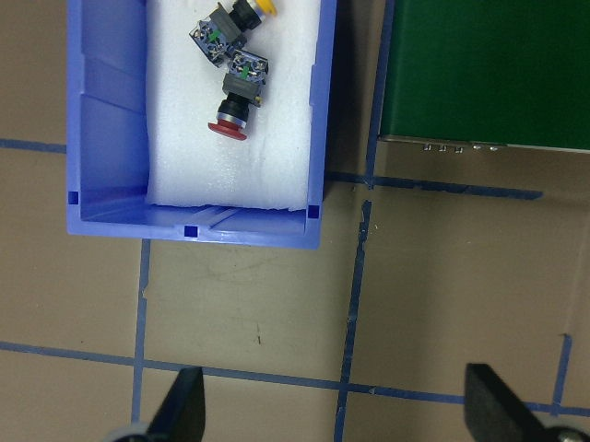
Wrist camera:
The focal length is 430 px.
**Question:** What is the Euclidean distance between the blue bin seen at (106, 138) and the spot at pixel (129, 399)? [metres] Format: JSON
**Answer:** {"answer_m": 0.314}

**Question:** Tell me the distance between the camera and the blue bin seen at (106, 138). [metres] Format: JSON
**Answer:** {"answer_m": 0.365}

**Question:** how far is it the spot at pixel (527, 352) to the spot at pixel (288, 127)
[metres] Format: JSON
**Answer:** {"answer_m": 0.361}

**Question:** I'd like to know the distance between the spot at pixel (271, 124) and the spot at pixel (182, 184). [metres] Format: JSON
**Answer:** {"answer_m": 0.108}

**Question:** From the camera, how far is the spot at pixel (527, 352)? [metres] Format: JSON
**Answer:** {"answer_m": 0.475}

